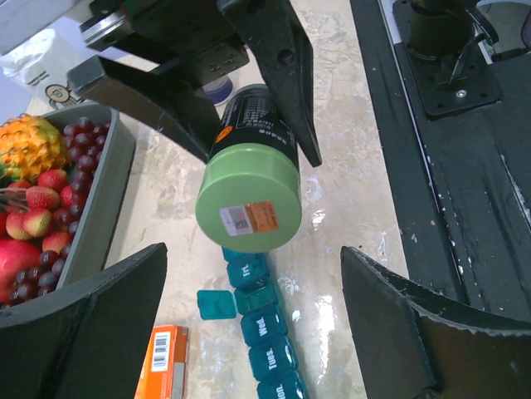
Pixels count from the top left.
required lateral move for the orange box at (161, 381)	Left.
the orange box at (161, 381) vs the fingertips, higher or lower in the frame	Lower.
